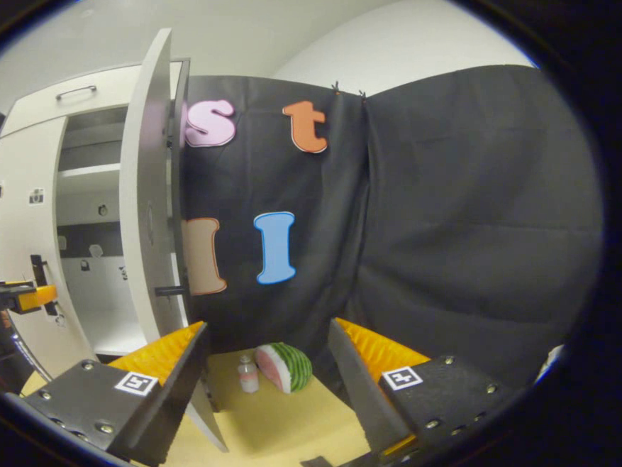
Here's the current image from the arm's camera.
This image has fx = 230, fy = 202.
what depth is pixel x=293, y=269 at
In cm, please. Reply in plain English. The depth at pixel x=293, y=269 is 77.0 centimeters.
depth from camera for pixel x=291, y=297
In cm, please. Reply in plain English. The picture puts pixel x=291, y=297 at a depth of 78.3 centimeters.
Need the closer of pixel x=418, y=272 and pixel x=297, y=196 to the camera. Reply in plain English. Weighing pixel x=418, y=272 against pixel x=297, y=196 for camera distance, the nearer is pixel x=418, y=272.
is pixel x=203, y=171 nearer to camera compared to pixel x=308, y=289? Yes.
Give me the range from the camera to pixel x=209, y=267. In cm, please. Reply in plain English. Pixel x=209, y=267 lies at roughly 64.9 centimeters from the camera.
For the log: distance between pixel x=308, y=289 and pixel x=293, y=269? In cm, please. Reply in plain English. The vector from pixel x=308, y=289 to pixel x=293, y=269 has a length of 10.2 centimeters.
